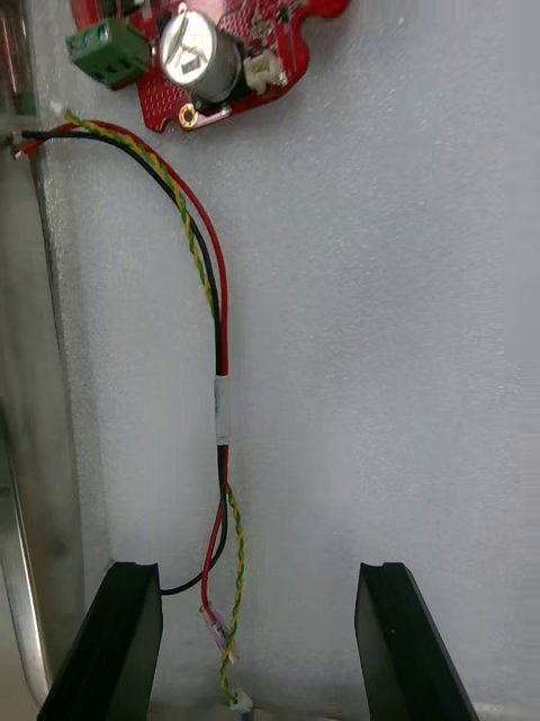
### Of point (197,72) and point (61,489), which one is farther from the camera?
My answer is point (61,489).

### Please report the distance between the lens and the red circuit board seen at (215,45).
10.1cm, roughly.

### How far is point (17,198) from me, looking through this camera?
It's about 13.6cm away.

### Which has the lower depth value, point (228,151) or point (96,412)?
It looks like point (228,151) is nearer.

